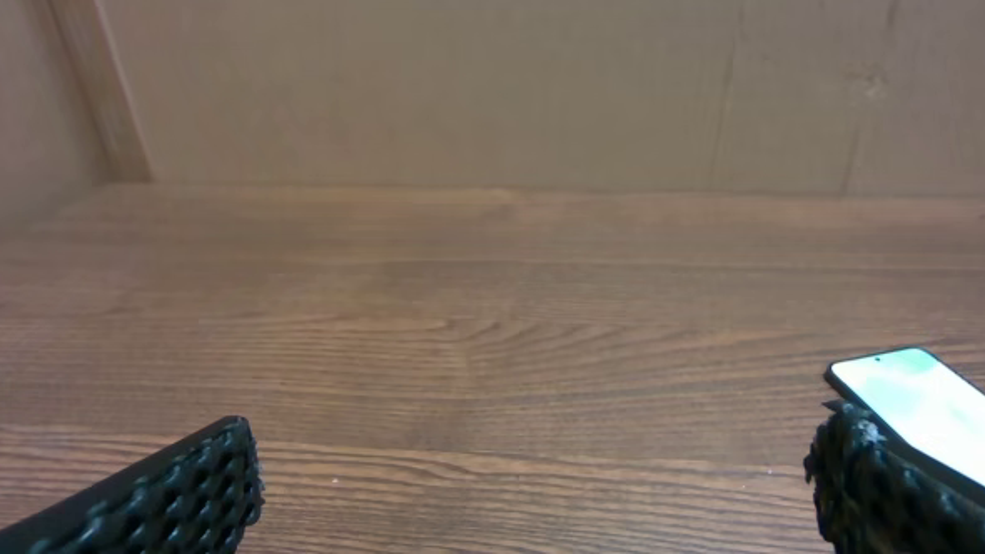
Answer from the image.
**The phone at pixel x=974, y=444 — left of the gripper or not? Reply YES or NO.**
NO

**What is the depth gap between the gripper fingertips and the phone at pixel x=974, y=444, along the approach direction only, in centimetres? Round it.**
roughly 15 cm

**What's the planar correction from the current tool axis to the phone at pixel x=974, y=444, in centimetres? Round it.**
right: 25 cm, then down: 15 cm

